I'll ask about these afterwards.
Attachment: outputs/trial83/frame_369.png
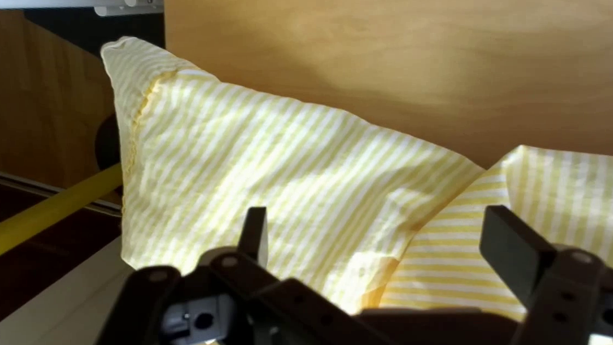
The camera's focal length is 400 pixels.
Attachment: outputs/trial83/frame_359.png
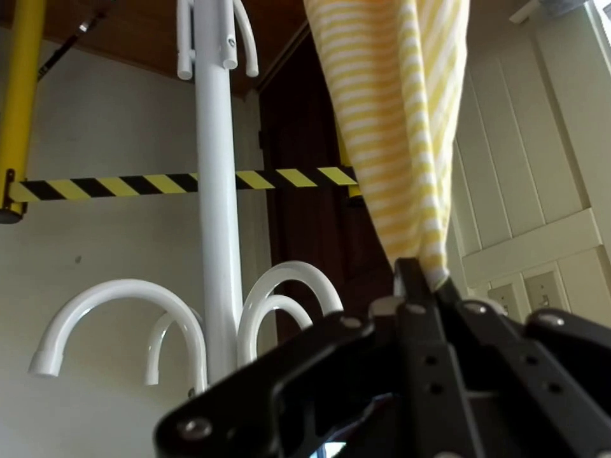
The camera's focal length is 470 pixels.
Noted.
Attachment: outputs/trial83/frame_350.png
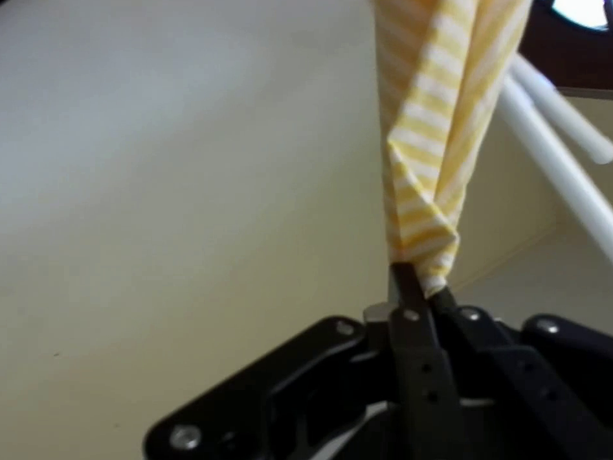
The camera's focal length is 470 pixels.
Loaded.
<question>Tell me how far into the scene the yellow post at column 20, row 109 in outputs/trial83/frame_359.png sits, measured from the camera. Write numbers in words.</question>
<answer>one hundred eighteen centimetres</answer>
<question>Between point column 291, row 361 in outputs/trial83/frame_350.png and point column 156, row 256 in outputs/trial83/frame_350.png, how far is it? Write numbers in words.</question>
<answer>one hundred fifty-four centimetres</answer>
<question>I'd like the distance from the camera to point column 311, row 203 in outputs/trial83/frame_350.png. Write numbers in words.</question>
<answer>one hundred sixty-nine centimetres</answer>
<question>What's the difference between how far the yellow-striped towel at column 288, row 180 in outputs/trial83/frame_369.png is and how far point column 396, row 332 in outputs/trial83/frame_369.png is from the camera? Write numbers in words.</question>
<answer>nineteen centimetres</answer>
